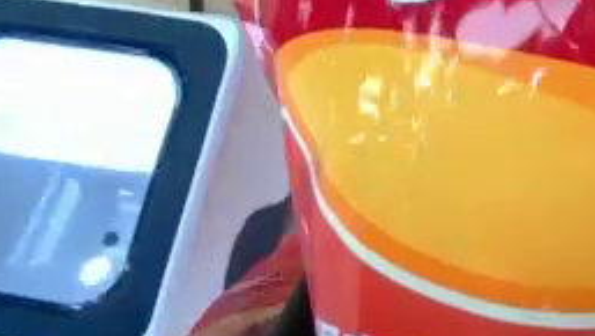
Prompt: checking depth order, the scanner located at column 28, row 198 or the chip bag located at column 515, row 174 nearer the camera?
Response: It's the chip bag.

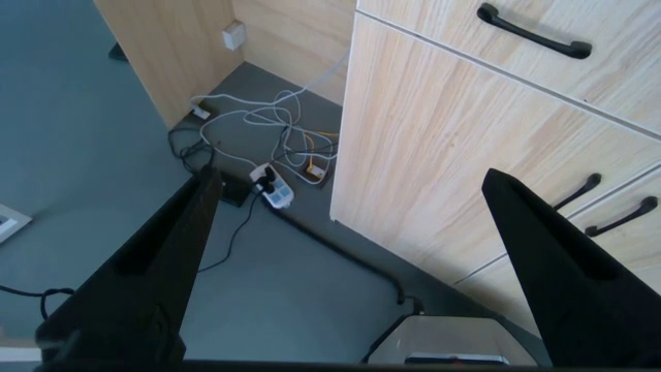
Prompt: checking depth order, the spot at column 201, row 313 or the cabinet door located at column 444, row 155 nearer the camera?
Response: It's the cabinet door located at column 444, row 155.

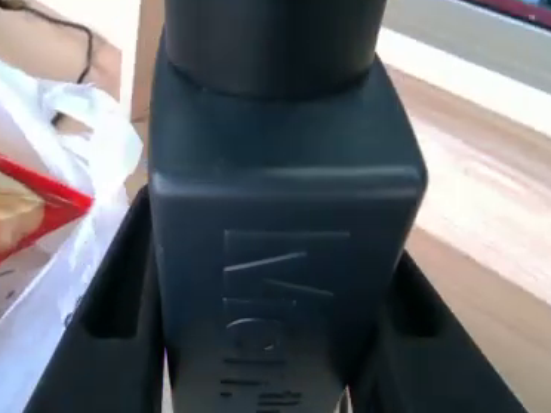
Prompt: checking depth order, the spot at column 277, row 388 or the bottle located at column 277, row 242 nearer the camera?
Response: It's the bottle located at column 277, row 242.

